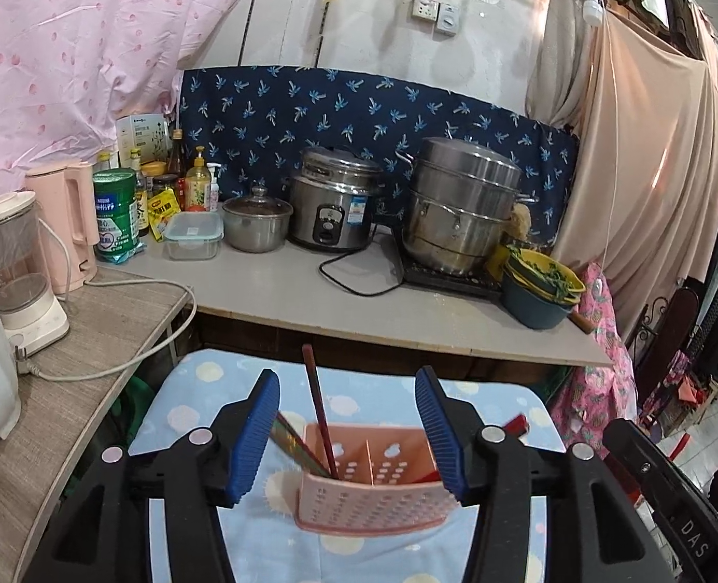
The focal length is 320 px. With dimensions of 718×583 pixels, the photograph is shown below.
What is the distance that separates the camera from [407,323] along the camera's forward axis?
0.65 m

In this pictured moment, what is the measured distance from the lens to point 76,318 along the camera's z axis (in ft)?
1.25

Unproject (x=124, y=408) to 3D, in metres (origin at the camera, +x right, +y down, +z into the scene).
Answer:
(-0.500, 0.253, 0.512)

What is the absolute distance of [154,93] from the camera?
71.2 centimetres

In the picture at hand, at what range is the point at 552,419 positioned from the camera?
82.2 centimetres

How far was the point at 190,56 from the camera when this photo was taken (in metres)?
0.77

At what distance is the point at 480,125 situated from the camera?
3.008 feet

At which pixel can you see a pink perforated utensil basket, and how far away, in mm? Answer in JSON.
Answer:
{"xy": [371, 493], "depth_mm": 231}

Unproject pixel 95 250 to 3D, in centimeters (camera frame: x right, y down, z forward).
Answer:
(-63.3, -9.9, 57.0)

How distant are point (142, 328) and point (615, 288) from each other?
5.142 ft

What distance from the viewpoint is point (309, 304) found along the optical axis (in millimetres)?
633

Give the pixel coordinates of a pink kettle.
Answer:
(68, 224)

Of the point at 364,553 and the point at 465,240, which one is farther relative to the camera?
the point at 465,240

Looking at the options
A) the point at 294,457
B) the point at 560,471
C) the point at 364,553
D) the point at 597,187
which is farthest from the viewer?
the point at 597,187

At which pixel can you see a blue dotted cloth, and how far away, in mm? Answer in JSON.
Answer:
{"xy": [189, 415], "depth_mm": 383}

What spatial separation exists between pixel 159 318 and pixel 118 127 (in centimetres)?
68.9

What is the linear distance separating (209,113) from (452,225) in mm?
892

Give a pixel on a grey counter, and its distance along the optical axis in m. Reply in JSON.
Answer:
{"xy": [397, 317], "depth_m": 0.660}

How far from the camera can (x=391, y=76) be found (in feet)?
3.08

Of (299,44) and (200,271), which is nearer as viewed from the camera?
(200,271)

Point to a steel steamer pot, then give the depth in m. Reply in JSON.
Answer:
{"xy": [462, 203], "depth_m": 0.690}

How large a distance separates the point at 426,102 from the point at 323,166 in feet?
1.48

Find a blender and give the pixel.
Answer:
[16,270]
